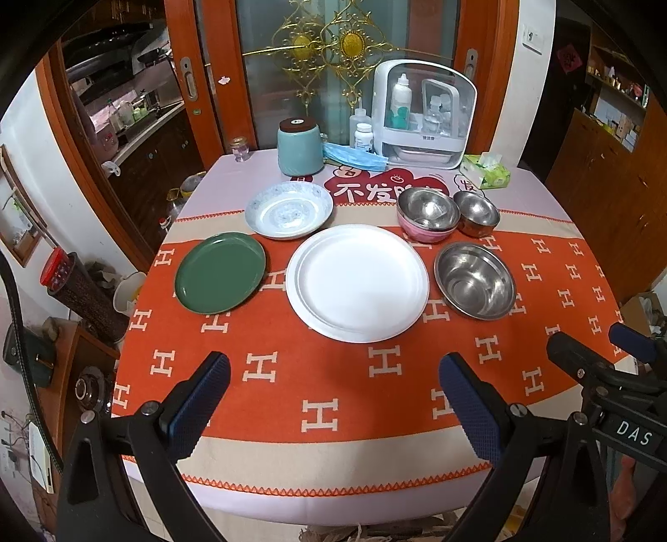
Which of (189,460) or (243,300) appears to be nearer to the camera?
(189,460)

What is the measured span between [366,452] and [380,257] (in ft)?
1.016

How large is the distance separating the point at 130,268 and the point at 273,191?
118.3 cm

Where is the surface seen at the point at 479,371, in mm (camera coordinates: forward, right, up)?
(317, 218, -131)

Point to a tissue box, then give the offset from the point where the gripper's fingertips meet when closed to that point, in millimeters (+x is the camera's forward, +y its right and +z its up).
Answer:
[486,170], offset (412, 409, 333)

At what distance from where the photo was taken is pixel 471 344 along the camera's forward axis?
34.3 centimetres

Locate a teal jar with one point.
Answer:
[300,147]

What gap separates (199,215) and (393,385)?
52.8 cm

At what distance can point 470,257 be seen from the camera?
39.9 cm

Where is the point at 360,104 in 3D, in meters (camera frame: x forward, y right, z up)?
(0.580, 0.079, 0.492)

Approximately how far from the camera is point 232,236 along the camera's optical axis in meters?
0.454

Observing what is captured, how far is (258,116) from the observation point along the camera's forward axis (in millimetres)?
638

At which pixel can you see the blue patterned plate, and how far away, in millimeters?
[289, 209], 510 millimeters

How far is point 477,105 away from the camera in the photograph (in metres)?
0.558

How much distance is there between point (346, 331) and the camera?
347mm

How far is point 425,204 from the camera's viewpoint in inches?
17.83

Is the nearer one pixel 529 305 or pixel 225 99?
pixel 529 305

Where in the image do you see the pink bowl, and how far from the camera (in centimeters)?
(427,215), 45.5 centimeters

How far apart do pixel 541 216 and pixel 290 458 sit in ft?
2.649

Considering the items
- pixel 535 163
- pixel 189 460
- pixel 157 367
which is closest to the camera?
pixel 189 460

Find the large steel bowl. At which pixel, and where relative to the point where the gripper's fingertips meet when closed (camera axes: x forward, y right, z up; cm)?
(475, 280), offset (27.0, 25.3, 3.8)

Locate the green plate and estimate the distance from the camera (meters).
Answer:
[220,273], 0.421 meters

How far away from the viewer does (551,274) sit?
41.5 centimetres
